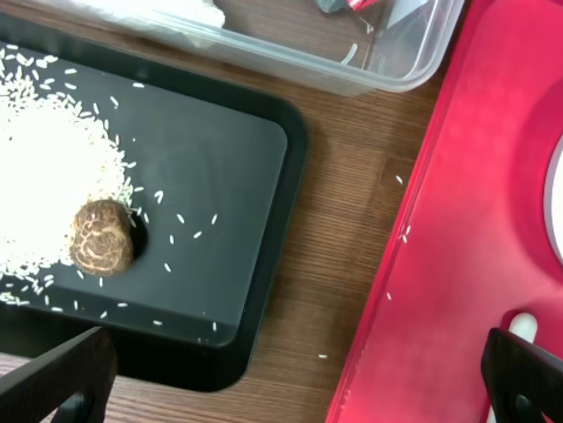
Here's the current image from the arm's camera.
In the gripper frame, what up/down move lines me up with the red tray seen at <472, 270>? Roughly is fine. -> Down by 9 cm.
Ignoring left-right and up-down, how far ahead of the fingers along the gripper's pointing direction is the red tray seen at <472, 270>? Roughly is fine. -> 17 cm.
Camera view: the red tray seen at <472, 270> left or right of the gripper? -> Right.
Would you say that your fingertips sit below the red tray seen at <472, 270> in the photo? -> Yes.
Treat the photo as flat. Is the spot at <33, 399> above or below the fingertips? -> Below.
